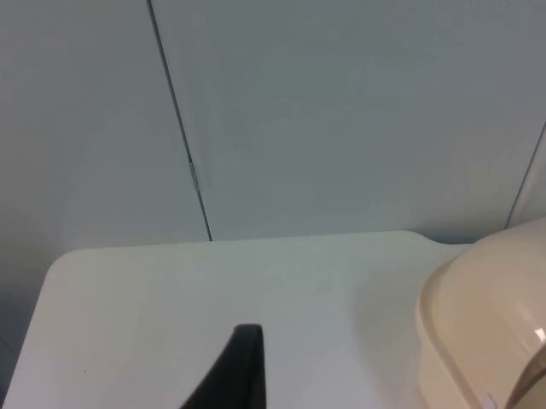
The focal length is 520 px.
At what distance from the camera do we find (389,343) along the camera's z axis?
1.942 ft

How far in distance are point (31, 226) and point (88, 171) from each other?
134 millimetres

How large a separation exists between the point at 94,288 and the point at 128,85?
280 mm

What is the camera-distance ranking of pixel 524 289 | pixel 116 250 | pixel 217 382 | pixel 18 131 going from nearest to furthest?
pixel 217 382, pixel 524 289, pixel 18 131, pixel 116 250

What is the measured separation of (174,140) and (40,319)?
28.2 cm

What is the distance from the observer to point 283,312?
628 millimetres

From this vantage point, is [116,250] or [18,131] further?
[116,250]

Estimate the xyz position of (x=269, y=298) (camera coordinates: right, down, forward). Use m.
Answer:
(-0.009, 0.105, 0.644)

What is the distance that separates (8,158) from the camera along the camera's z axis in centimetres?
59.3

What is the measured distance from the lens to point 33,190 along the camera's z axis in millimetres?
632

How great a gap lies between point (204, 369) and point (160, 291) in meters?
0.127

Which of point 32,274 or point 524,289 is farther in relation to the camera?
point 32,274

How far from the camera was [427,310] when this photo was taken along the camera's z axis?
466mm

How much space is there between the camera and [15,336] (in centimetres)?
88.0

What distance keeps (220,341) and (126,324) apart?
0.389ft

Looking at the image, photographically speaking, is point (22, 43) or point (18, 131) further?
point (18, 131)

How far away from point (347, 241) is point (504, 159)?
21.5 cm

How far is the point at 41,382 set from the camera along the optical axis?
0.586m

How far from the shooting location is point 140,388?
572 mm

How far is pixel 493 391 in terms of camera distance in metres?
0.387

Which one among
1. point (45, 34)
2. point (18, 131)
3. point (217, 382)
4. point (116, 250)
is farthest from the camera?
point (116, 250)

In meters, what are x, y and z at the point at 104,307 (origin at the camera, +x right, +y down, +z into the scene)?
(-0.213, 0.116, 0.651)

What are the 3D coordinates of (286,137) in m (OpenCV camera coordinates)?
(0.011, -0.085, 0.582)
